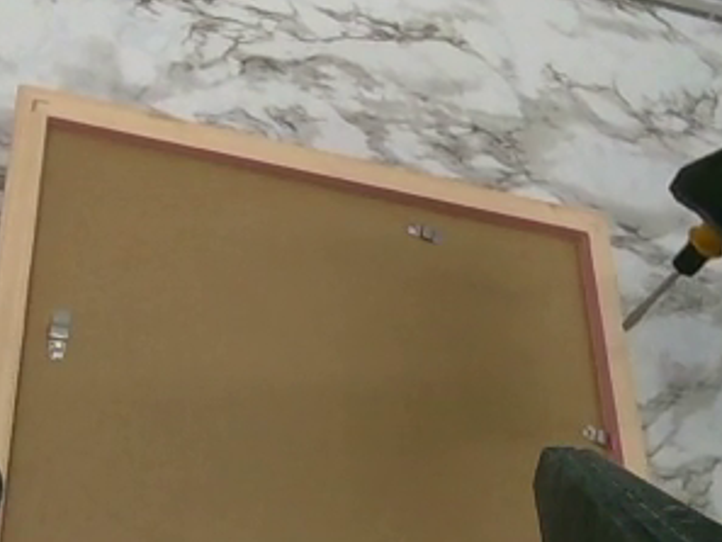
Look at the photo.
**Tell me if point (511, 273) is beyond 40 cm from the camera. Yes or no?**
yes

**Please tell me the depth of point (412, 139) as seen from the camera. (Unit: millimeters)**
564

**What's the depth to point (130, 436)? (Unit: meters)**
0.401

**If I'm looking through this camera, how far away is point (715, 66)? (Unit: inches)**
28.7

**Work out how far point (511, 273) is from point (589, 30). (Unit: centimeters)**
23.5

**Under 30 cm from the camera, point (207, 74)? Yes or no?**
no

